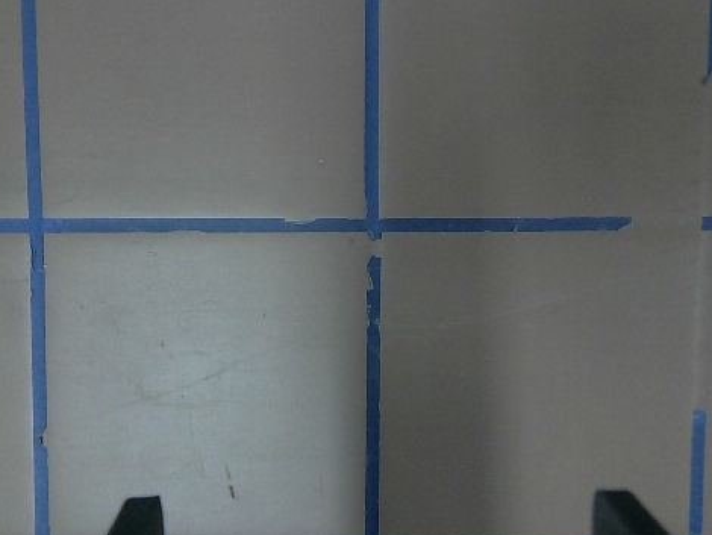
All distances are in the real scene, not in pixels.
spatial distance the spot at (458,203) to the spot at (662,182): 6 inches
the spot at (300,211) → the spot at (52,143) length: 7 inches
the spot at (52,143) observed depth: 19 inches
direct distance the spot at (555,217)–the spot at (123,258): 12 inches
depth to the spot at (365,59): 19 inches
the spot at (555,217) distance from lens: 20 inches
